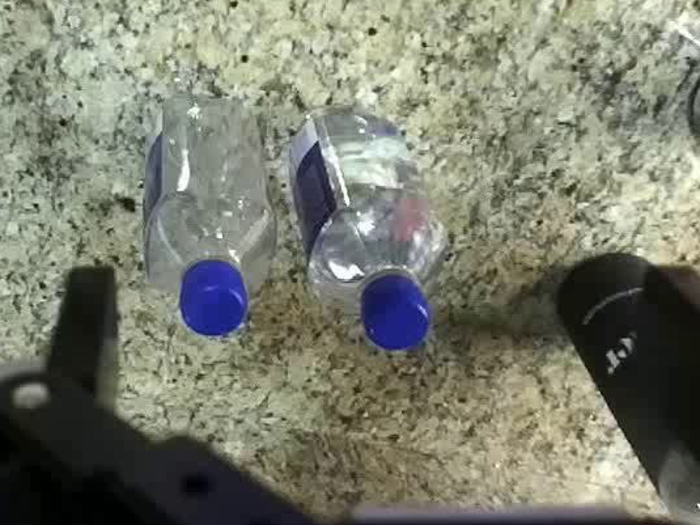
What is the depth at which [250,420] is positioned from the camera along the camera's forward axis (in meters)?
0.70

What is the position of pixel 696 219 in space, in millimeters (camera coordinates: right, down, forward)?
(220, -29, 660)

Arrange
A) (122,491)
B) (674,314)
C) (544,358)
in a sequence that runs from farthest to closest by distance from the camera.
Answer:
1. (544,358)
2. (674,314)
3. (122,491)

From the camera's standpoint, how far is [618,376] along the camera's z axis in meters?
0.59

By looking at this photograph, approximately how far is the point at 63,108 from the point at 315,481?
0.35 metres

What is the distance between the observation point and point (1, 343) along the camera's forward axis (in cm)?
63.2

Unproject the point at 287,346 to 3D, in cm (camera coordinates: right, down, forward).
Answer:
(-4.5, 5.8, 66.9)

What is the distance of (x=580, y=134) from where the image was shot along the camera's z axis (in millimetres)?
612

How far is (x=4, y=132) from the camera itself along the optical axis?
21.64 inches

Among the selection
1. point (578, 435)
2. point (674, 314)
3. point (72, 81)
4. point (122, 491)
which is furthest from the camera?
point (578, 435)

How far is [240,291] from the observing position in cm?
42.7

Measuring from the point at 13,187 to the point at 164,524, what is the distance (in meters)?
0.53

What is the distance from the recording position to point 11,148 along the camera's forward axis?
0.56 metres

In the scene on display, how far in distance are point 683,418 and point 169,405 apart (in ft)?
1.84

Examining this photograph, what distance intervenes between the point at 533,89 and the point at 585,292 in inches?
5.53

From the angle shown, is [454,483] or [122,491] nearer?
[122,491]

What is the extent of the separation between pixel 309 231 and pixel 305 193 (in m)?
0.04

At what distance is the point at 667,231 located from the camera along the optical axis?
0.66m

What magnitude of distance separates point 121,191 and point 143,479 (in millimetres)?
513

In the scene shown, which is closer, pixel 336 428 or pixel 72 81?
pixel 72 81

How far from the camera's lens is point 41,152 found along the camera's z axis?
1.840ft

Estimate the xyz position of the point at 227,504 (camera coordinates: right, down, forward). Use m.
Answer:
(-0.011, 0.022, 0.089)

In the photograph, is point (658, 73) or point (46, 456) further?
point (658, 73)
